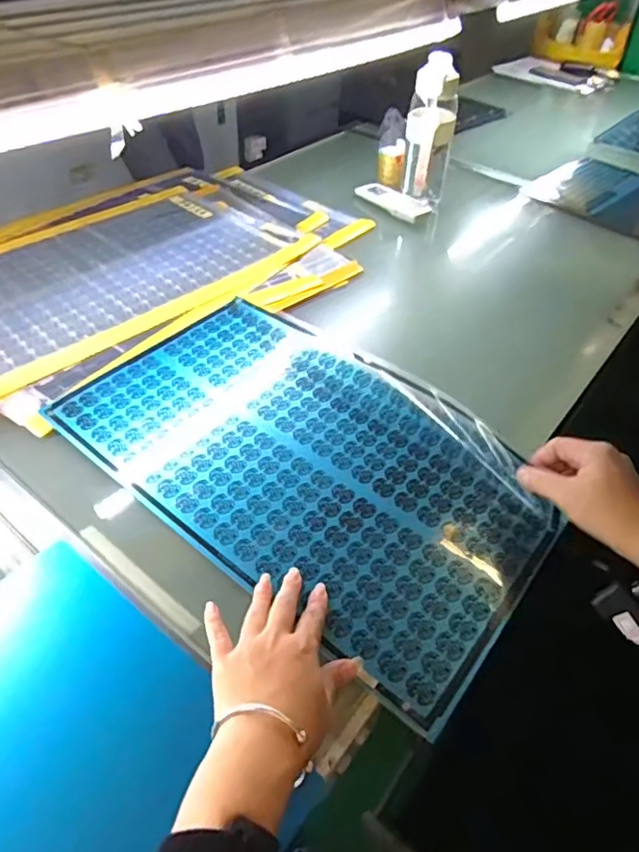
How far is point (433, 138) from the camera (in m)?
0.92
